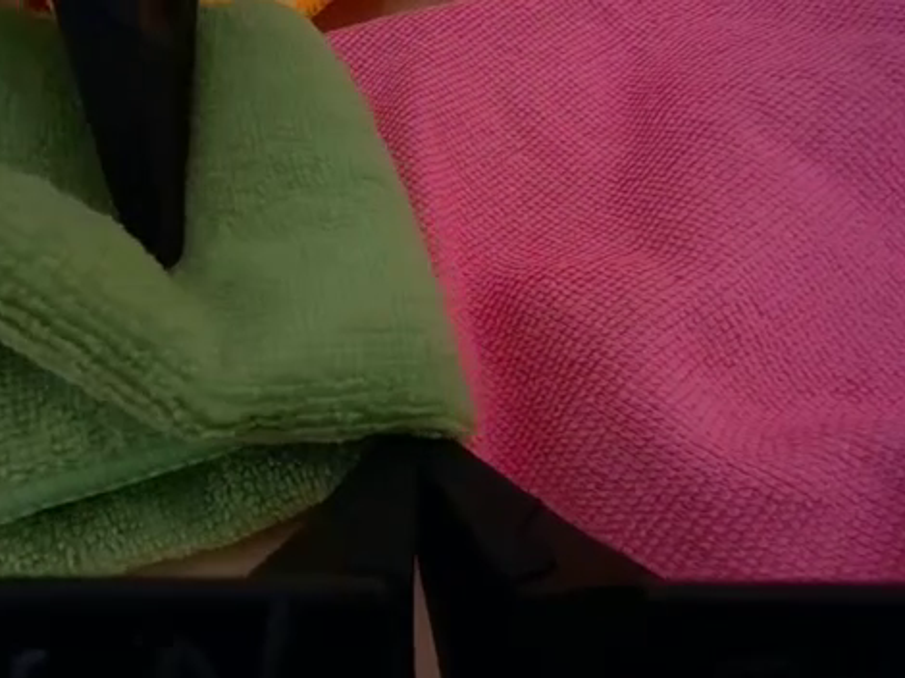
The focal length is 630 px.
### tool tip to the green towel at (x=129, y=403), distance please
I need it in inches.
Around 1.9 in

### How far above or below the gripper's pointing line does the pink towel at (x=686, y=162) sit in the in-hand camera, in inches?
Up 1.9 in

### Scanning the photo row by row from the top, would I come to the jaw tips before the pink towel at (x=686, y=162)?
No

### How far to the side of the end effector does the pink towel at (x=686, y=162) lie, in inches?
Right 2.5 in

